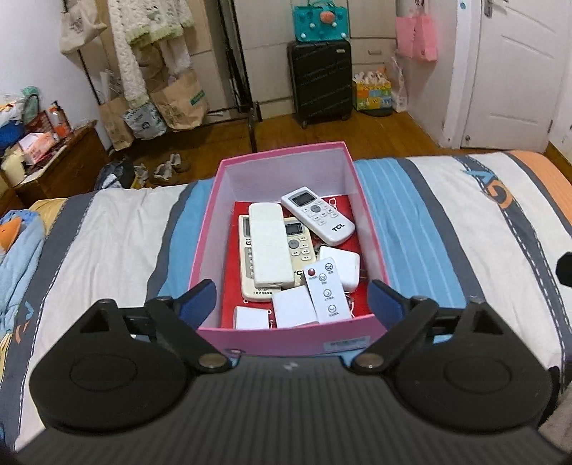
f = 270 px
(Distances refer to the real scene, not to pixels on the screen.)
How far from the point at (451,96) is the point at (439,273)?
1223 millimetres.
Is the camera more than 900 millimetres away from the point at (266,179)? True or false?
False.
Not the pixel distance, the real one: how far is the point at (517,257) from the point at (101,82)?
2007 millimetres.
Depth to the point at (517,257), please.
319 millimetres.
